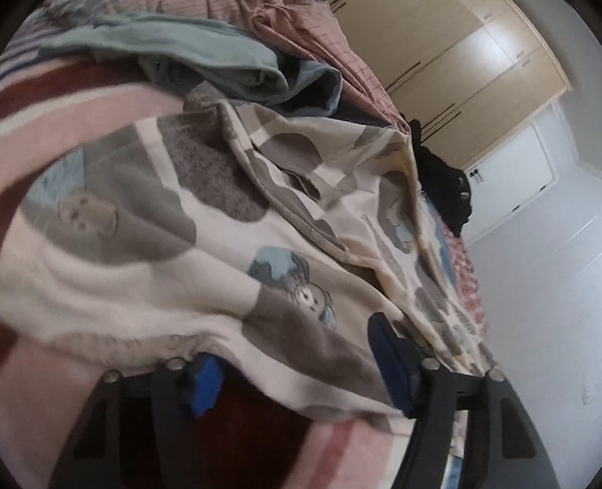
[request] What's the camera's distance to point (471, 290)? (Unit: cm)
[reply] 59.7 cm
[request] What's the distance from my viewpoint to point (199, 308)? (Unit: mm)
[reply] 98 mm
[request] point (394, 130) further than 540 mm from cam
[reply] nope
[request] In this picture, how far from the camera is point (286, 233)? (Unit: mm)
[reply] 158 mm
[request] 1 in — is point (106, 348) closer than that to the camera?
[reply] nope
